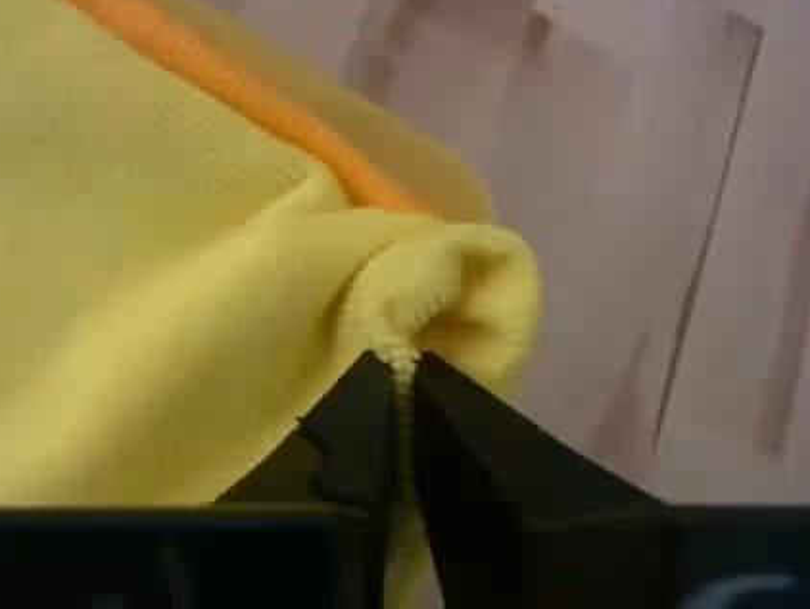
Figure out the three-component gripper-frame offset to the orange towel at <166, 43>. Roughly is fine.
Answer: Left 0.05 m, up 0.06 m and forward 0.05 m.
